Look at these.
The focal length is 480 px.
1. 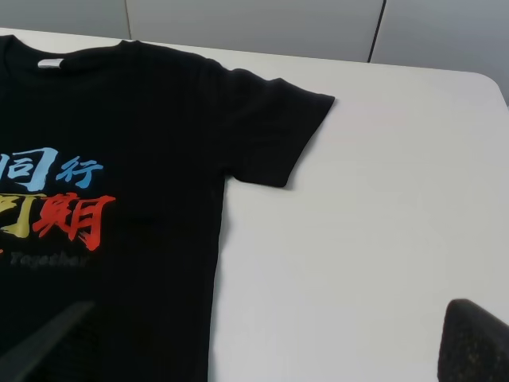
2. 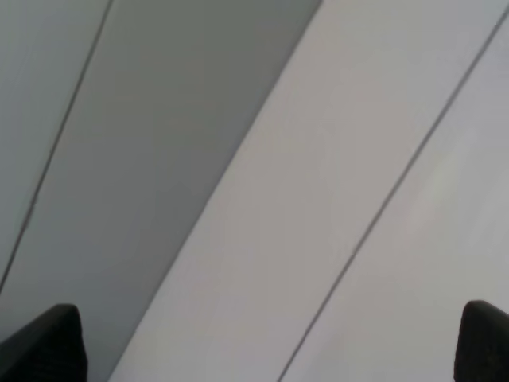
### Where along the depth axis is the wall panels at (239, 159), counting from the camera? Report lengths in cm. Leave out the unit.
66.8

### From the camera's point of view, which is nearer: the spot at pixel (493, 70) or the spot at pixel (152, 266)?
spot at pixel (493, 70)

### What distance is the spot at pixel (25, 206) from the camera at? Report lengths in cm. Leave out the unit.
59.4

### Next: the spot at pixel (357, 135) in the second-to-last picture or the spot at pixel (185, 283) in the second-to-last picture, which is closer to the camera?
spot at pixel (185, 283) in the second-to-last picture

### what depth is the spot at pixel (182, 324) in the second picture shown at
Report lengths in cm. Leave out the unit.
66.5

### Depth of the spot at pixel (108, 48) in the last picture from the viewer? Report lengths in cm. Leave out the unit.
55.9

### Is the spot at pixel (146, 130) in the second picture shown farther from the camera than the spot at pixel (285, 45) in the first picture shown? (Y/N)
N

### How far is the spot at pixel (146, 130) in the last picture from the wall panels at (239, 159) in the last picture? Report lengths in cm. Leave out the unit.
13.2

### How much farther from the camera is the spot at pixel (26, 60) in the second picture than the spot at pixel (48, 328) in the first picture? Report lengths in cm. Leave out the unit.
42.8

